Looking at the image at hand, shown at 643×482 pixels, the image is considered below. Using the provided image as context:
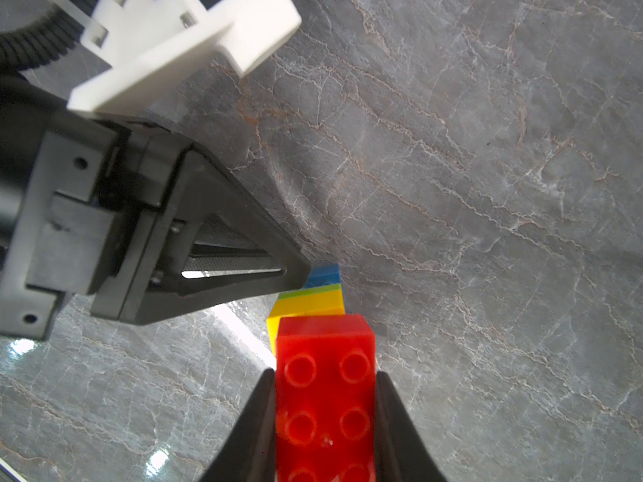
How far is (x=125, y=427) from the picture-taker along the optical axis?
0.195 metres

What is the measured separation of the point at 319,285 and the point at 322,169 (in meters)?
0.066

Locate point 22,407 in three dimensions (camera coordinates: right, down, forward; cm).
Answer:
(-20.9, 10.8, 19.5)

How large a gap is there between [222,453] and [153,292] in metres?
0.071

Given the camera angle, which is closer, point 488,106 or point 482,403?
point 488,106

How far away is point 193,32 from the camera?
3.74 inches

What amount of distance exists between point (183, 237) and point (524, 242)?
0.630 feet

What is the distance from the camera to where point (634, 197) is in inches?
6.47

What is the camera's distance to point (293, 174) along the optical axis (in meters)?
0.167

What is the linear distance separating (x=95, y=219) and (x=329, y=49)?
0.470 feet

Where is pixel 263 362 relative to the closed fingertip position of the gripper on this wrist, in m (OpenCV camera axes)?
(-0.040, 0.028, 0.088)

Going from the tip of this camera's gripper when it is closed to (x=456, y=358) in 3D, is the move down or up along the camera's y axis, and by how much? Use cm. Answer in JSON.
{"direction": "down", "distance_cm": 2.5}

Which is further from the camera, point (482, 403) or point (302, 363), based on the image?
point (482, 403)

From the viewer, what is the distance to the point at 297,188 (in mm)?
168

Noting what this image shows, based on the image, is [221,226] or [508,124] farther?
[508,124]

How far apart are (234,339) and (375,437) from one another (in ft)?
0.423

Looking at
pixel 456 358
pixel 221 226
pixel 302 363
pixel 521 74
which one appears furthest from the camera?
pixel 456 358

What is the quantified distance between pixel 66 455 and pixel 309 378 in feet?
0.778

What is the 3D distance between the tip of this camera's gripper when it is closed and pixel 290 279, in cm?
5.7

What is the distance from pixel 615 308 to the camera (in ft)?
0.573

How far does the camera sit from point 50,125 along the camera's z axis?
0.072 meters

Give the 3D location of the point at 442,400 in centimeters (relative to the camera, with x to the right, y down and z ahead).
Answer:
(8.2, 10.1, 18.6)

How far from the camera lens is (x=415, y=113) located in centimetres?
16.0

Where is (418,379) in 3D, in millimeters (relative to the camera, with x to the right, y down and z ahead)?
(65, 87, 184)

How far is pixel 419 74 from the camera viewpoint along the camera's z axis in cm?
15.7

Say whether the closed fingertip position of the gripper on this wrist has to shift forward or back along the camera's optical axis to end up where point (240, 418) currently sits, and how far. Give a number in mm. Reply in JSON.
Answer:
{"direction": "back", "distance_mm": 29}

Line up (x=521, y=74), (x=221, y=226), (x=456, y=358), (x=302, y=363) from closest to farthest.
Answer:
(x=302, y=363), (x=221, y=226), (x=521, y=74), (x=456, y=358)
